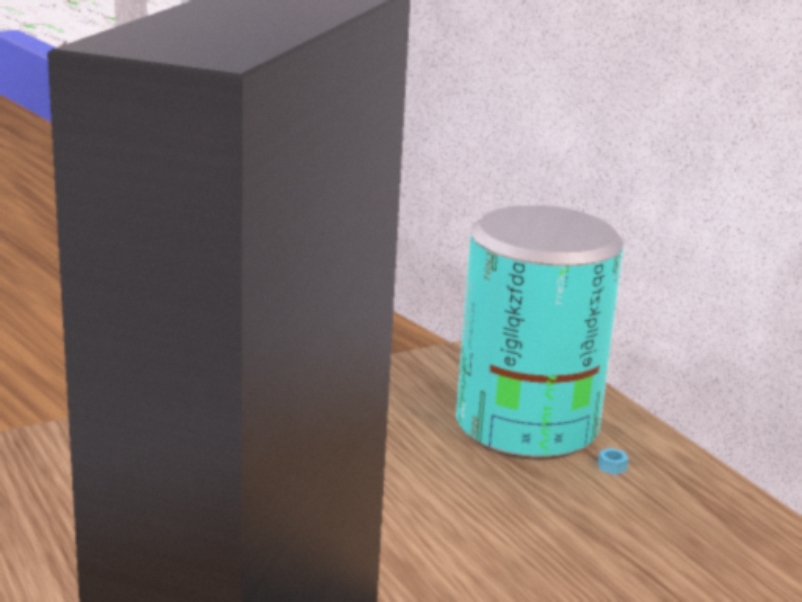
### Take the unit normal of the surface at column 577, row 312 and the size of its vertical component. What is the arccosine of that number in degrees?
90°

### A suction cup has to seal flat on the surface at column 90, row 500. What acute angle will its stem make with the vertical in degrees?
90°

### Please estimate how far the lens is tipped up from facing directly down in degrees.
67°

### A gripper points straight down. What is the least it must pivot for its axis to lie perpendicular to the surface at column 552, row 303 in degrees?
90°

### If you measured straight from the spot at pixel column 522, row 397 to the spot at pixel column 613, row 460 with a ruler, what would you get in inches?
2 inches

